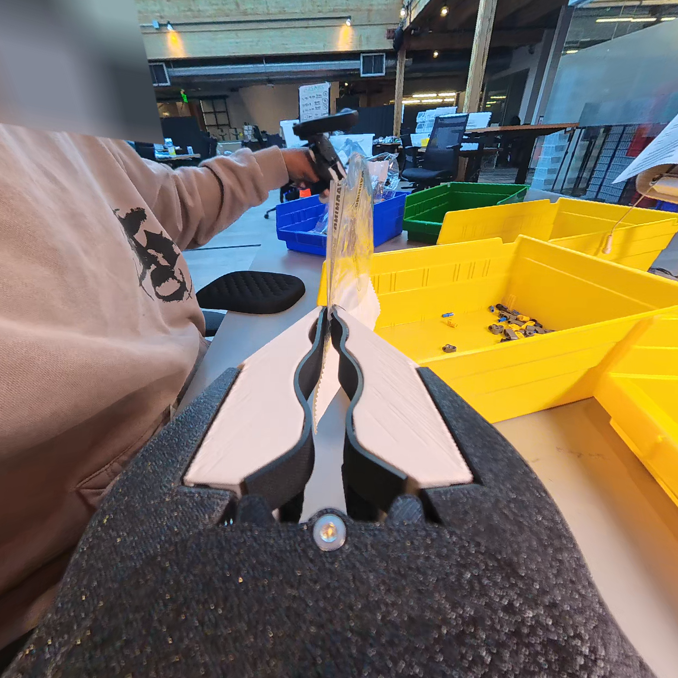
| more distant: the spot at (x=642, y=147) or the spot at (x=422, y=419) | the spot at (x=642, y=147) |
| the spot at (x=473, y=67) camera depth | 443.2 centimetres |
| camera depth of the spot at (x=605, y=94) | 407.4 centimetres |
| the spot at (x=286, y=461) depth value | 6.7 centimetres |
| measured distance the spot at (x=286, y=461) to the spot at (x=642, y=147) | 585.2 centimetres |
